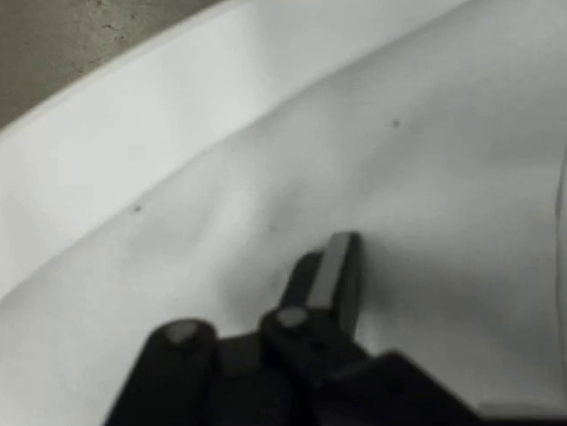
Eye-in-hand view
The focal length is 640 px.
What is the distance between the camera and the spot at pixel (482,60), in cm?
about 14 cm

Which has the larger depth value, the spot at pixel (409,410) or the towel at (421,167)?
the towel at (421,167)

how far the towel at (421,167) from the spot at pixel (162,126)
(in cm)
about 7 cm

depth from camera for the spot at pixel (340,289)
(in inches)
about 5 in

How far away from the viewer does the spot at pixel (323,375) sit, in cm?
about 10 cm

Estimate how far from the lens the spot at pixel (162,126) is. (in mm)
about 173 mm

